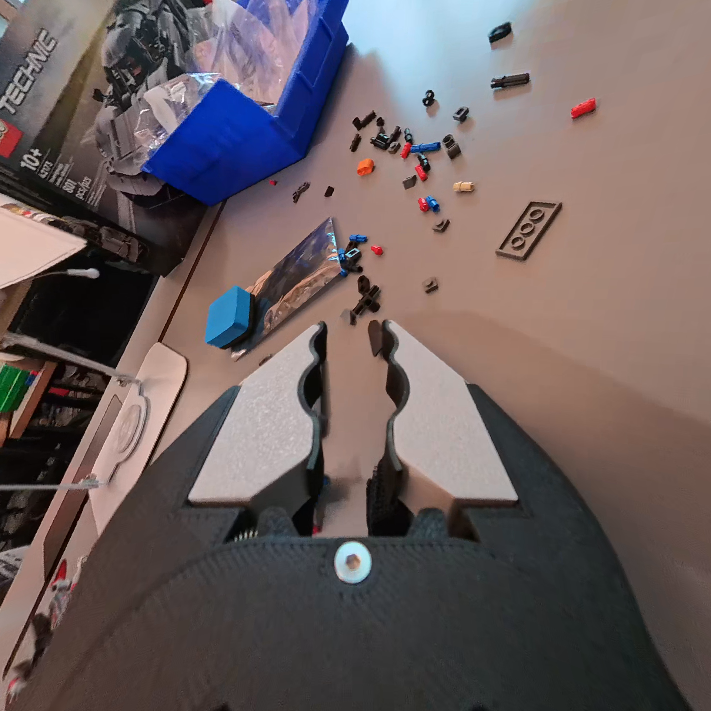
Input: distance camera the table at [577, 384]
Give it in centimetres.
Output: 12.1
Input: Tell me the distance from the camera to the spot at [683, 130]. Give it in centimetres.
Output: 12.7
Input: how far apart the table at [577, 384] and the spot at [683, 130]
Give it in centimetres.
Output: 11.8
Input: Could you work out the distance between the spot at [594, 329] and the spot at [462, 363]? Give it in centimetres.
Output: 5.5
